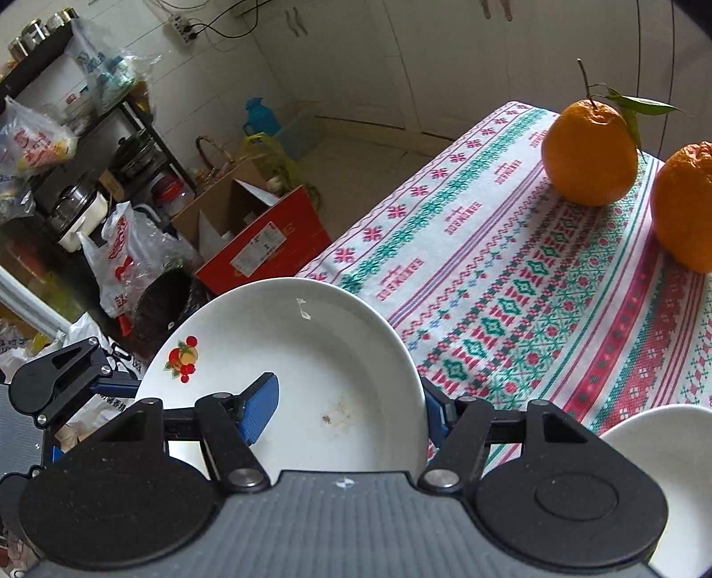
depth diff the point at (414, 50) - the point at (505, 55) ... 18.4 cm
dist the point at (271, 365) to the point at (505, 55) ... 94.4 cm
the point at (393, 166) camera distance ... 121.4 cm
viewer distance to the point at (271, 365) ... 17.8 cm
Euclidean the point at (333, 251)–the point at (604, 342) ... 19.9 cm
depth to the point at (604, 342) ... 14.8 cm
